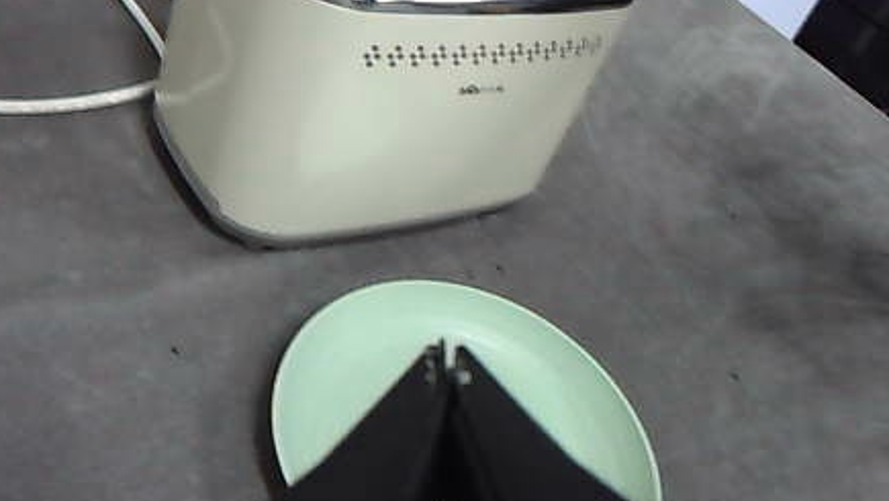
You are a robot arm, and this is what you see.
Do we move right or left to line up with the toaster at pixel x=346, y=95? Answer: Left.
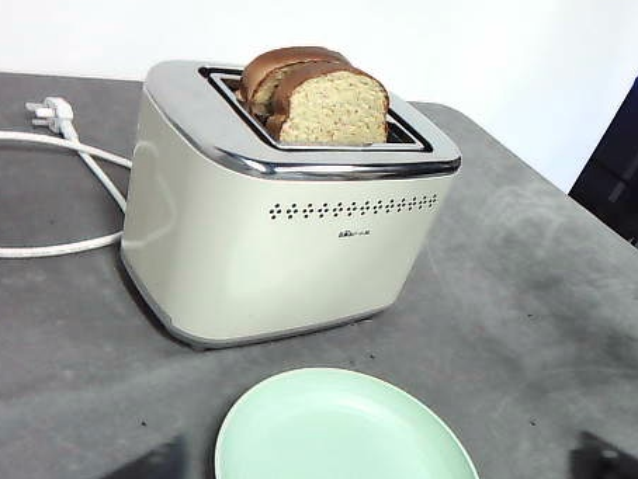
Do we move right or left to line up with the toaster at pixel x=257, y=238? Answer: Left.
